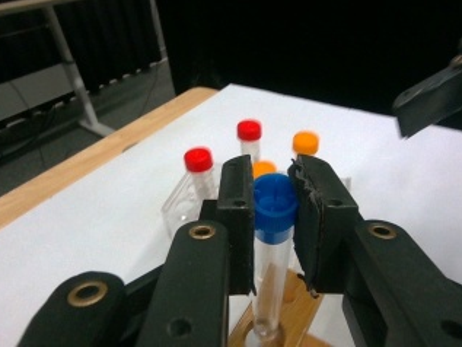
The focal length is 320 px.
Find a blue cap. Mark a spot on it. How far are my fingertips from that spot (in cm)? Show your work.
Where the fingertips would meet: at (270, 193), depth ≈ 11.4 cm
Blue cap: at (274, 191), depth ≈ 9.2 cm
Forward = object depth - fingertip depth = 9.2 - 11.4 = -2.2 cm
Right of the fingertips ≈ 0.0 cm
Down from the fingertips ≈ -0.2 cm
Total distance = √(forward² + right² + down²) = √((-2.2)² + 0.0² + (-0.2)²) = 2.2 cm
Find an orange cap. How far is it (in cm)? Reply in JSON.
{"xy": [306, 139], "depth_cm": 25.6}
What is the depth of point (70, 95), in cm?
212.2
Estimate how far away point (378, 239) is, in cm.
6.6
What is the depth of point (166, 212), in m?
0.272
